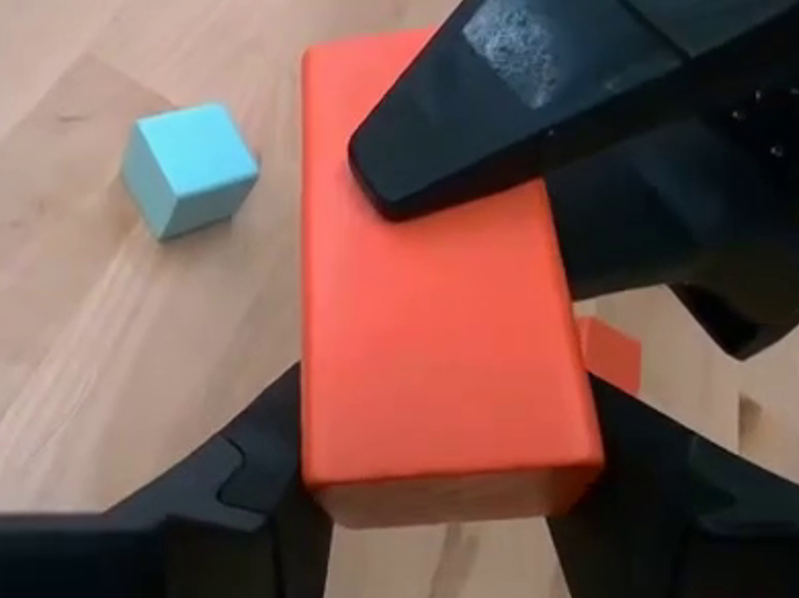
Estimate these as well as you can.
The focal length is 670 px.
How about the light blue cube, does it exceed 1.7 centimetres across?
Yes.
